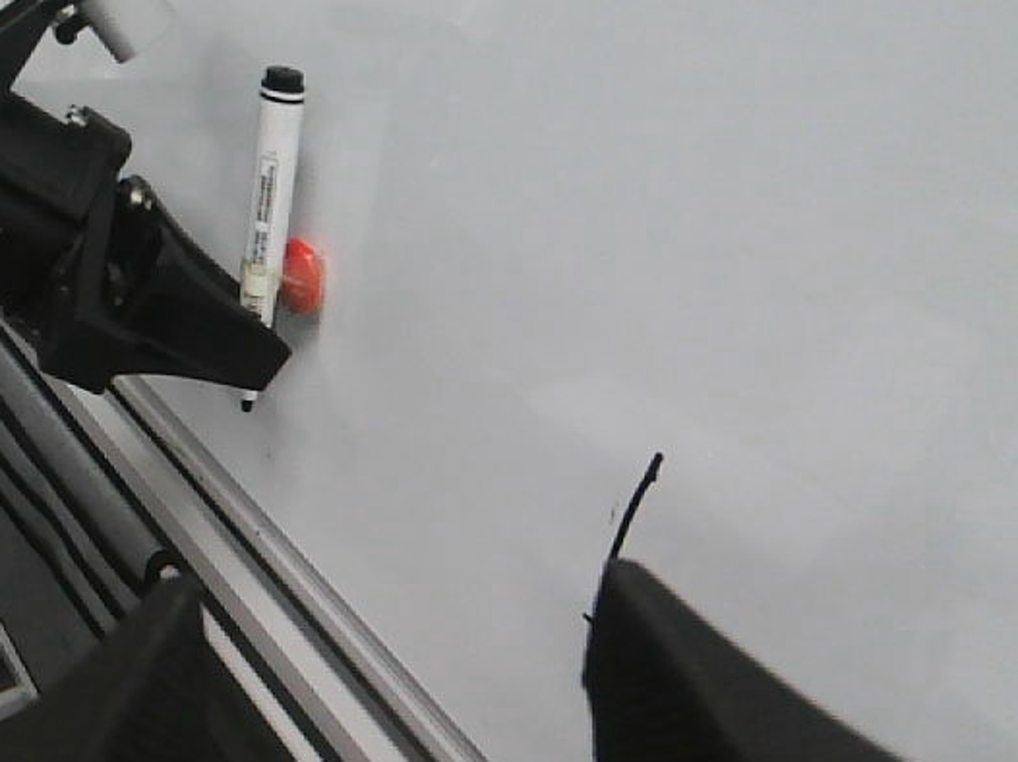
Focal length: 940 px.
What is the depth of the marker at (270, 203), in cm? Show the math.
Real span ≈ 9.1 cm
Endpoints: (258, 319), (285, 69)
Apparent span = sqrt((285 - 258)^2 + (319 - 69)^2) = 251 px
Distance from the camera = focal length * real span / apparent span = 940 * 9.1 / 251 = 34.1 cm
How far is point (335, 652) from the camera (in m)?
0.41
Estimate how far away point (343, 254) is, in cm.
34.6
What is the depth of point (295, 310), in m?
0.36
